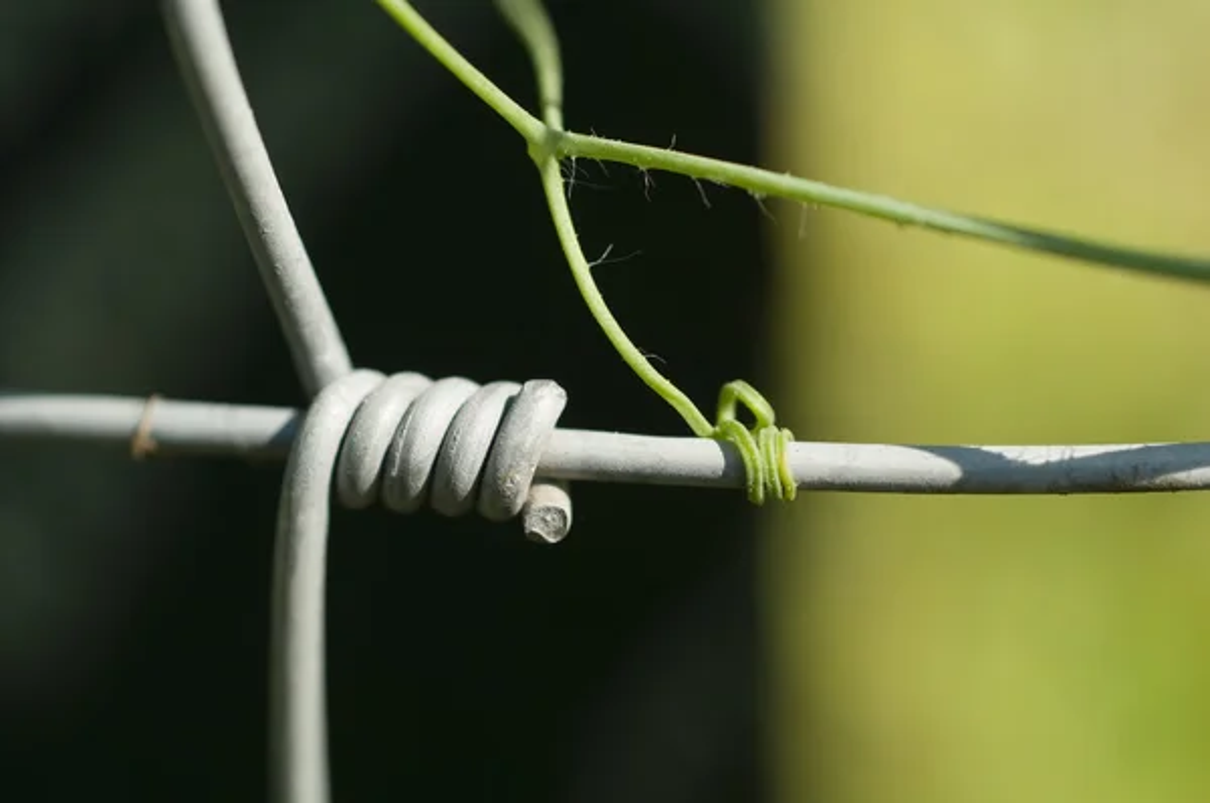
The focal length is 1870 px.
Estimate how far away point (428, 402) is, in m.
0.097
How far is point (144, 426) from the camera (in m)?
0.108
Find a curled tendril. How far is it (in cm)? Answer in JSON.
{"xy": [757, 442], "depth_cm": 9.5}
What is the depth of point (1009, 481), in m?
0.094
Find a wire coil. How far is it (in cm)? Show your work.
Position in the image: (452, 448)
Edge pixels: (317, 400), (565, 489)
Apparent size = sqrt((565 - 317)^2 + (489 - 400)^2) = 263 px
Physical size ≈ 1.4 cm
Depth = focal length * physical size / apparent size = 1870 * 1.4 / 263 = 10.0 cm
